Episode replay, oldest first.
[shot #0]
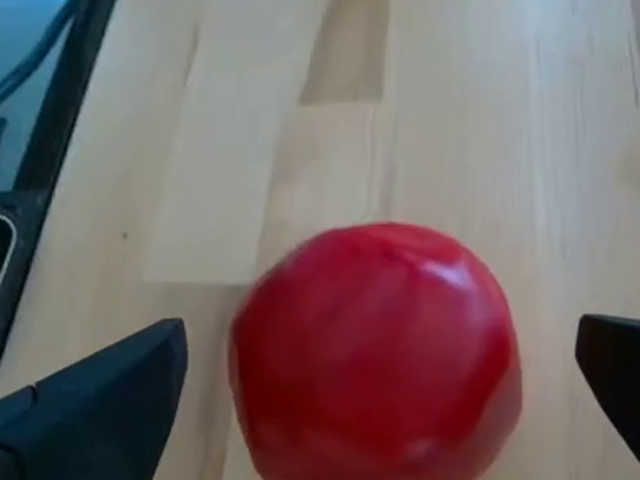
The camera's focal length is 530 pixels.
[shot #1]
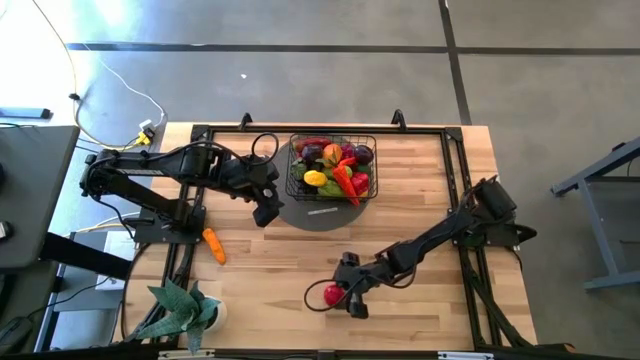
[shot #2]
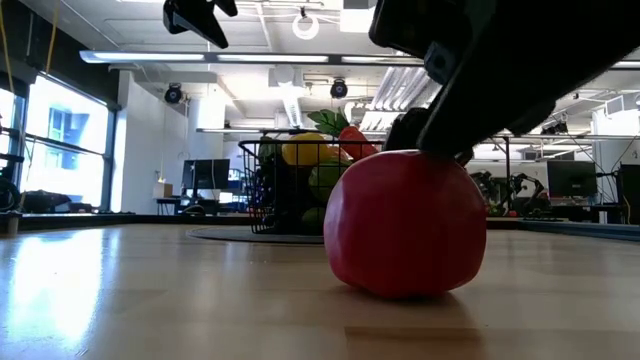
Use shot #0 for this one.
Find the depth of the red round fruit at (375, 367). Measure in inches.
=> 3.9 in
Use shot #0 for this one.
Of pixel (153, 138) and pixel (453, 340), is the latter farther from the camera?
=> no
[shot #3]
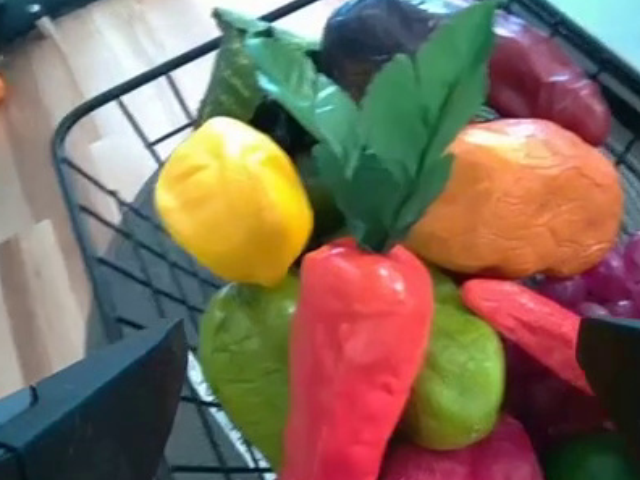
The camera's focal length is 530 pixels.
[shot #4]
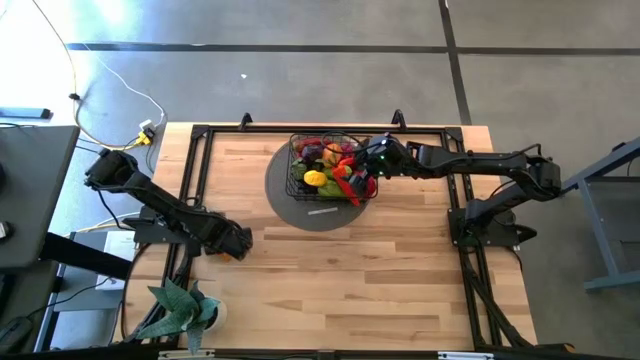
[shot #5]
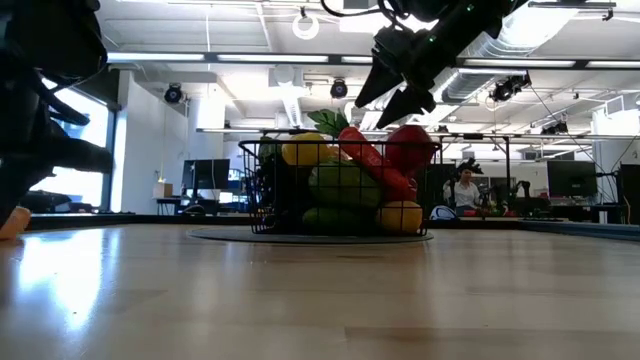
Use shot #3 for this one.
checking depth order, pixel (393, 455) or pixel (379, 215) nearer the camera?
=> pixel (379, 215)
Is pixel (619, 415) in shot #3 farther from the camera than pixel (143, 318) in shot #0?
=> no
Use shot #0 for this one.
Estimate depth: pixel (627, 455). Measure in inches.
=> 4.9 in
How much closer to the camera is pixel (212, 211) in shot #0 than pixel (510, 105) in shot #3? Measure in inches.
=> 1.2 in
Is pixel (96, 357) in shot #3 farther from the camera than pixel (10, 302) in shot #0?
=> no
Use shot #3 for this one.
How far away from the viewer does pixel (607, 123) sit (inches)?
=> 8.0 in
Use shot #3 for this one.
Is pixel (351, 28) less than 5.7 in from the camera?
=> no
